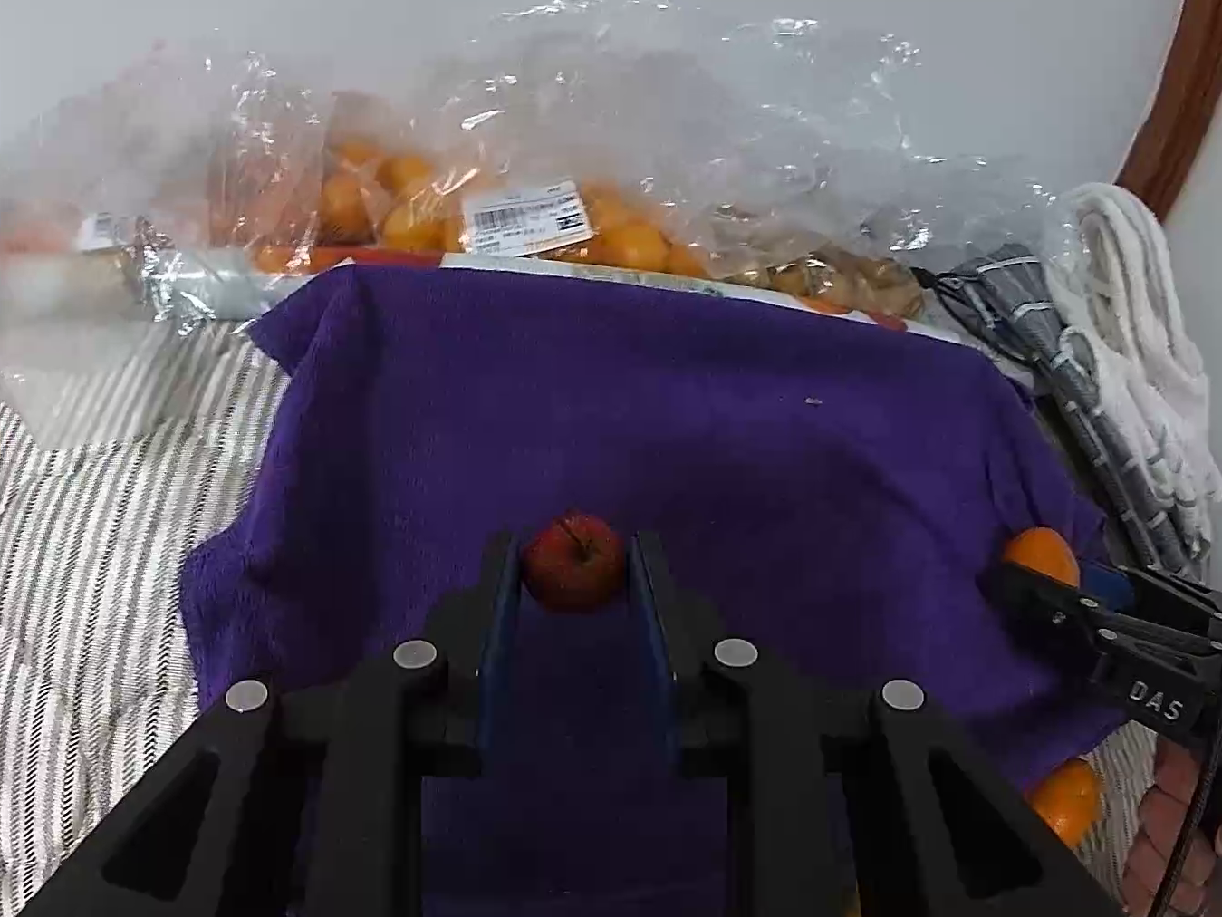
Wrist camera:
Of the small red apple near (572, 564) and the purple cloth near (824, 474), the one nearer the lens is the small red apple.
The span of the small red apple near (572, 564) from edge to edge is 2.2 cm.
